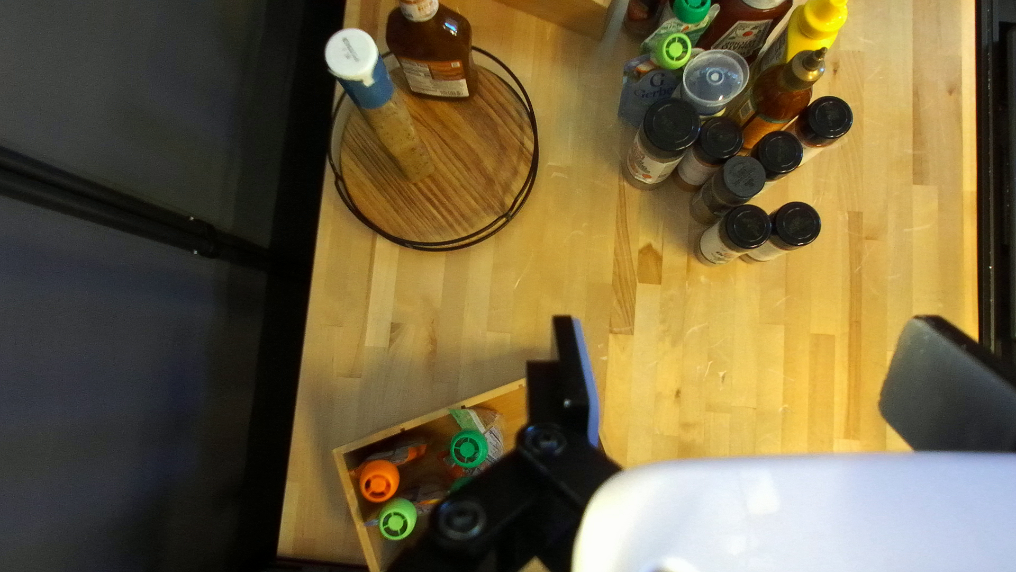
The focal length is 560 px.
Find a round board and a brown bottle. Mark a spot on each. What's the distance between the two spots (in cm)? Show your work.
Round board: pixel (439, 213), depth ~ 64.1 cm
Brown bottle: pixel (428, 34), depth ~ 52.3 cm
Offset in the image plane ~ 15.1 cm
Depth offset = 64.1 - 52.3 = 11.8 cm
Distance = sqrt(offset in the image plane**2 + depth offset**2) = sqrt(15.1**2 + 11.8**2) = 19.2 cm
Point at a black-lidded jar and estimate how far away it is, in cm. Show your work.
Position in the image: (735, 183)
Edges: (712, 175), (740, 204)
Size in the image = sqrt((740 - 712)**2 + (204 - 175)**2) = 40 px
True size ~ 4.0 cm
Depth = focal length * true size / size in the image = 560 * 4.0 / 40 = 56.0 cm
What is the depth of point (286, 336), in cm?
88.7
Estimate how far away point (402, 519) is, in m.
0.47
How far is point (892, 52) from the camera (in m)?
0.66
